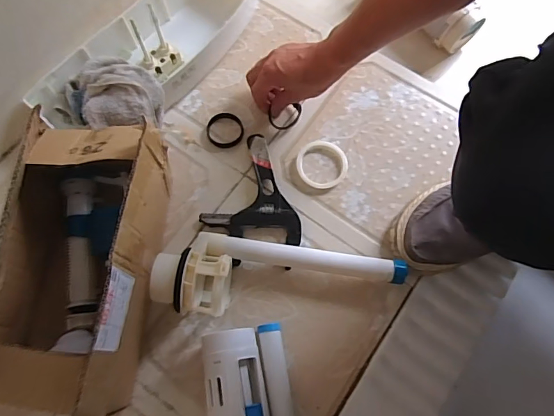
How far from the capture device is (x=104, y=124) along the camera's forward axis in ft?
1.74

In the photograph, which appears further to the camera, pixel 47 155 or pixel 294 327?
pixel 294 327

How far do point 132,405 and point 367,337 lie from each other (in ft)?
1.00

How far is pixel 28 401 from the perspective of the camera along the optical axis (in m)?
0.40

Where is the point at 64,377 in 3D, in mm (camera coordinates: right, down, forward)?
(-198, 158, 388)

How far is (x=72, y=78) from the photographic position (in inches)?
23.50

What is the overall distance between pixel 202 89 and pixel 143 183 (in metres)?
0.27

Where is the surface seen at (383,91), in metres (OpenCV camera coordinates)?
(0.167, -0.182, 0.675)

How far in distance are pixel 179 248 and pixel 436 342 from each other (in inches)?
14.16

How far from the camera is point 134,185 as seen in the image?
0.43 meters

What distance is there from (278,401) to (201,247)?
20.6 cm

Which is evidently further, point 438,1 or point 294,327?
point 294,327

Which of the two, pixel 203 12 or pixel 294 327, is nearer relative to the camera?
pixel 294 327

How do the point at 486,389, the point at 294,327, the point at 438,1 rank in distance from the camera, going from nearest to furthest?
the point at 438,1
the point at 294,327
the point at 486,389

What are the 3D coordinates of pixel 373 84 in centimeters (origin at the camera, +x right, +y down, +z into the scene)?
(15.1, -19.4, 68.0)

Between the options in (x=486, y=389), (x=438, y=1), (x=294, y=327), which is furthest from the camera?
(x=486, y=389)

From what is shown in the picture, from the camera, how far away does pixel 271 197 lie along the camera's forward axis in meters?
0.59

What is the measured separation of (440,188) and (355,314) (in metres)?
0.21

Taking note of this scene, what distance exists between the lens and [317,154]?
2.075ft

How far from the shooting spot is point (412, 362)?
542 millimetres

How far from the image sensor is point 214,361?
47.2 centimetres

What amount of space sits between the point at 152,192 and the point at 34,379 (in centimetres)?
21.6

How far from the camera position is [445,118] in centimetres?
66.0
